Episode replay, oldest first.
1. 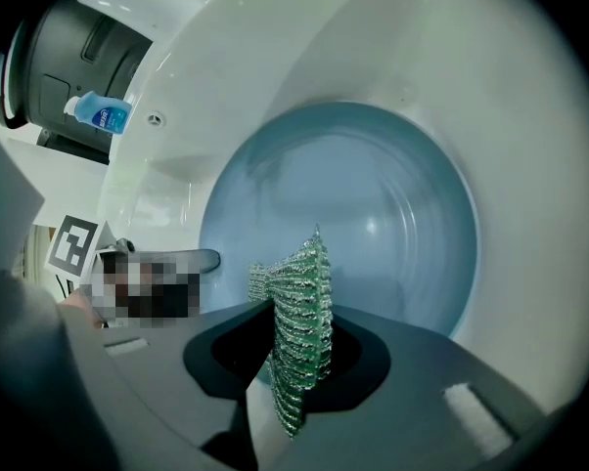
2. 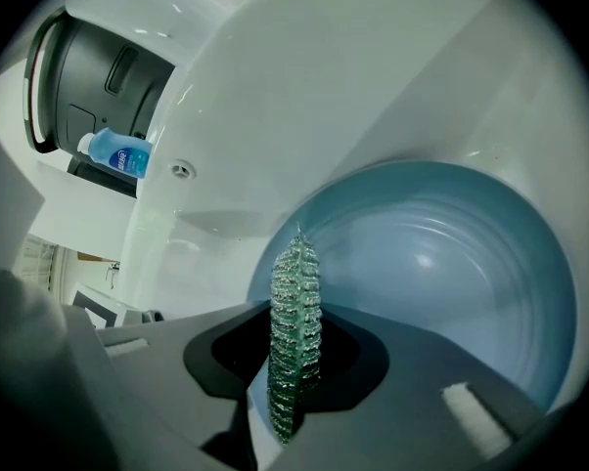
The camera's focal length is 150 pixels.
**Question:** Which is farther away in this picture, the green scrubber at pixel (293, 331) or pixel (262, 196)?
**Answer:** Pixel (262, 196).

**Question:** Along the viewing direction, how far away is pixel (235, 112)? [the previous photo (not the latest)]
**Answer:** Approximately 0.117 meters.

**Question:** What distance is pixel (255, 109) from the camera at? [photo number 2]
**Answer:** Approximately 0.066 meters.

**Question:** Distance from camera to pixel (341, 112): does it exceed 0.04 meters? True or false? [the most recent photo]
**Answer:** True.

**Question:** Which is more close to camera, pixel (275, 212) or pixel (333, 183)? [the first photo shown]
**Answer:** Pixel (333, 183).

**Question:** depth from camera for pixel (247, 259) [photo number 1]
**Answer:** Approximately 0.160 meters.

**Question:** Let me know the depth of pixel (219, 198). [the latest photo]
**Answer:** Approximately 0.145 meters.

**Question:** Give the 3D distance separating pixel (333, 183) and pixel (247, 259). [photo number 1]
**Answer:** Approximately 0.120 meters.

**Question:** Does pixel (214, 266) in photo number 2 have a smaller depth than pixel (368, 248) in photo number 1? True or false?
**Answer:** False.

